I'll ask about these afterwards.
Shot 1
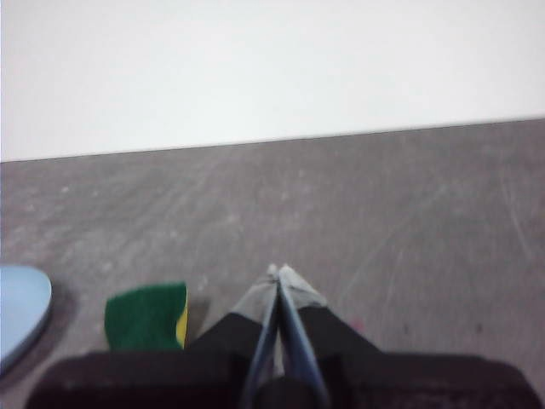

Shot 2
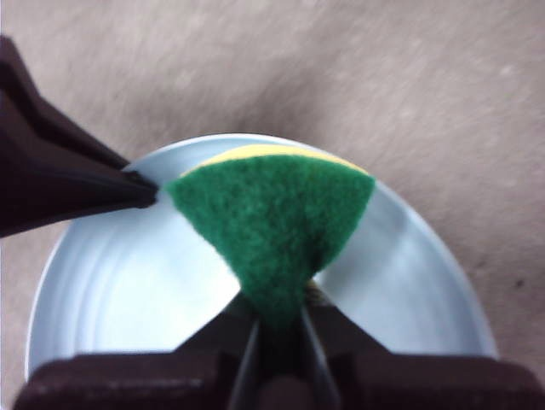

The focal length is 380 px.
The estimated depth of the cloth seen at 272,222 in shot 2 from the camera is 4.0 inches.
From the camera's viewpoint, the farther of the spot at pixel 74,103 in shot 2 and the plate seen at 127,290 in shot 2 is the spot at pixel 74,103 in shot 2.
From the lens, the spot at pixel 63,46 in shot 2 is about 15.9 inches away.
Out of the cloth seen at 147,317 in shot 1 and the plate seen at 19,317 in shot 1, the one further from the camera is the plate.
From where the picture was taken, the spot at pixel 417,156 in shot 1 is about 24.0 inches away.
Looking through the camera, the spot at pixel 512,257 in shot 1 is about 14.1 inches away.
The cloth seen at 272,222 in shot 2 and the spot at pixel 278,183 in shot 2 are 0.4 inches apart.
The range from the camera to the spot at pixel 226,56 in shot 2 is 14.1 inches.
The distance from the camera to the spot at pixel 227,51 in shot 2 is 14.1 inches.
